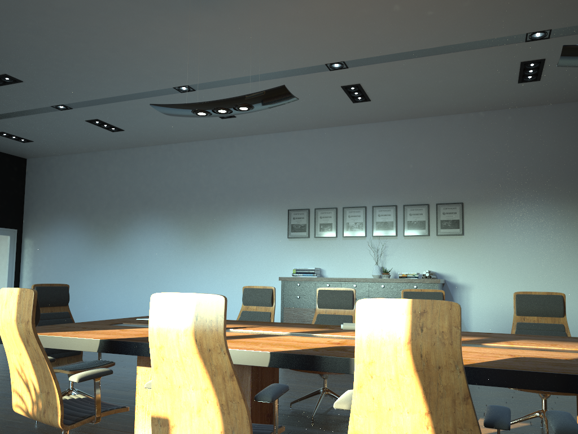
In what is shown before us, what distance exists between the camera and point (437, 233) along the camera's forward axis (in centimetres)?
746

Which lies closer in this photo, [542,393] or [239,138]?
[542,393]

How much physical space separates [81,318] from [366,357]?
915cm

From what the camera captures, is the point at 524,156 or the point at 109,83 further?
the point at 524,156

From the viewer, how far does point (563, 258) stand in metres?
6.85

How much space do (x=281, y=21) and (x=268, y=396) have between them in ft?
12.7

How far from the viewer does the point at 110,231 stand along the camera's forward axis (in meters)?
9.79

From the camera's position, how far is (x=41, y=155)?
413 inches

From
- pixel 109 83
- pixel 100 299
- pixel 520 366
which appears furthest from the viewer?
pixel 100 299

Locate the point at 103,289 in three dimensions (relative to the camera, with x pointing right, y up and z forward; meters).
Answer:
(-3.63, -0.95, 9.76)

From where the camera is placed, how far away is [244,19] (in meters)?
4.88

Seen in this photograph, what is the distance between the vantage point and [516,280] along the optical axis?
704 cm

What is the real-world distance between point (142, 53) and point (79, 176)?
17.5 ft

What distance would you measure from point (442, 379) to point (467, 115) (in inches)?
254

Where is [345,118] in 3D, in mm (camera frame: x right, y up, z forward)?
(888, 1895, 7827)

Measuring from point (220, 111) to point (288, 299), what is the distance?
4026mm

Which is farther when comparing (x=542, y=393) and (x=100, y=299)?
(x=100, y=299)

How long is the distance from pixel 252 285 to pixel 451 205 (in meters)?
3.49

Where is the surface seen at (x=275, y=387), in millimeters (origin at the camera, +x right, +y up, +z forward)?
(-63, -696, 2366)

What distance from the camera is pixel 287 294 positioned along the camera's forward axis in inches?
296

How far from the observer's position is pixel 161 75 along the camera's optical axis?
20.5 ft

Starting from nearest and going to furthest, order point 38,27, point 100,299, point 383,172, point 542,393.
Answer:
point 542,393 → point 38,27 → point 383,172 → point 100,299

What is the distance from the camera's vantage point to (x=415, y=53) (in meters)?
5.57
